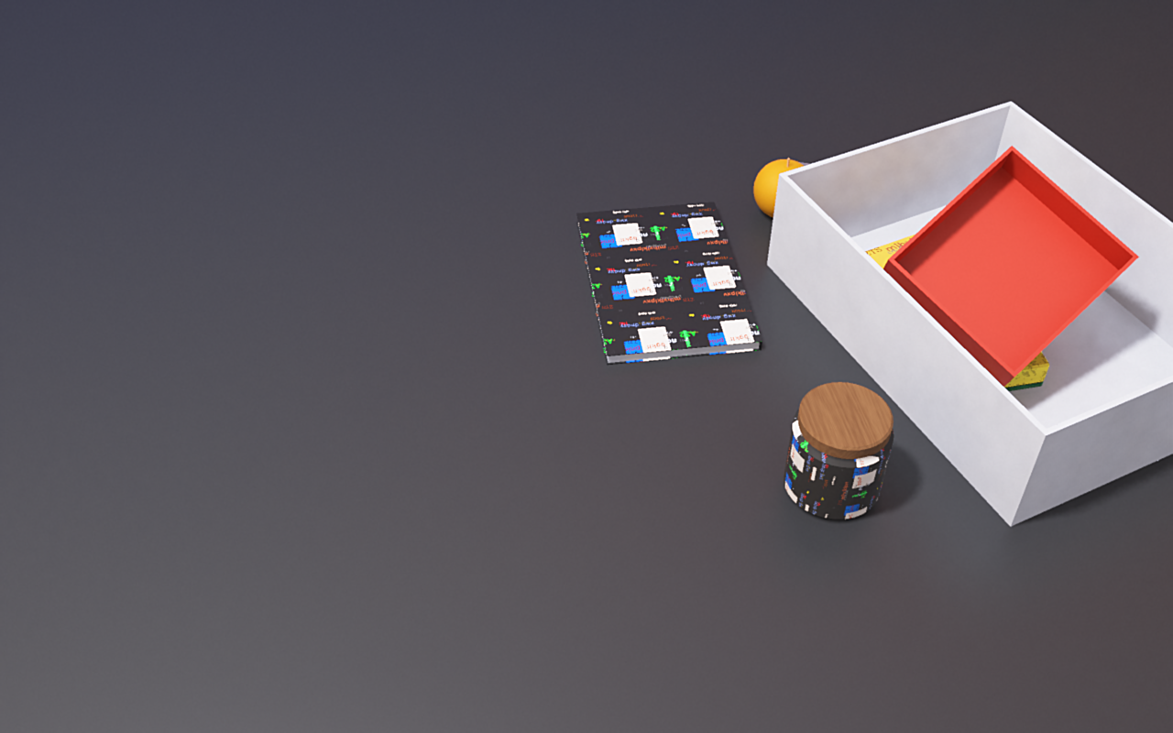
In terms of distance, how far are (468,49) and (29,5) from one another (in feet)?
2.072

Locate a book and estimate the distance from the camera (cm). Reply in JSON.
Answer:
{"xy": [665, 284], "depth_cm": 132.5}

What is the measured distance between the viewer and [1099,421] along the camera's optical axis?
1.060 m

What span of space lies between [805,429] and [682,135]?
0.582 metres

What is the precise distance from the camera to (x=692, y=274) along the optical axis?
133.6 cm

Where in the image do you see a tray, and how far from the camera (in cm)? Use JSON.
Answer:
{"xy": [1009, 265], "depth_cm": 123.0}

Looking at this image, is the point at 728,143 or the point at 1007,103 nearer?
the point at 1007,103

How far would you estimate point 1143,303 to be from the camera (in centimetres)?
129.0

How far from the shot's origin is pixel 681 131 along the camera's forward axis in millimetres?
1547

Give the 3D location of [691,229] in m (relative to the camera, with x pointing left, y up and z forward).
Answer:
(-0.116, 0.151, 1.390)

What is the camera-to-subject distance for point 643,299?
51.51 inches

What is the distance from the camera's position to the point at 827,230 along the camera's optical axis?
1.235 metres

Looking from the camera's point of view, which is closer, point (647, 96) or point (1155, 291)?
point (1155, 291)

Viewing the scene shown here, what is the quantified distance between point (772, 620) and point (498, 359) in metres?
0.393

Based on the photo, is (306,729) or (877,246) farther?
(877,246)

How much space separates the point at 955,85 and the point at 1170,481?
0.665m

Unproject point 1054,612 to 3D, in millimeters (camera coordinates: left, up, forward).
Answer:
(-390, -205, 1051)

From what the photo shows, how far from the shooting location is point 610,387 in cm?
123.6

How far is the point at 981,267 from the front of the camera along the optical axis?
1.230m
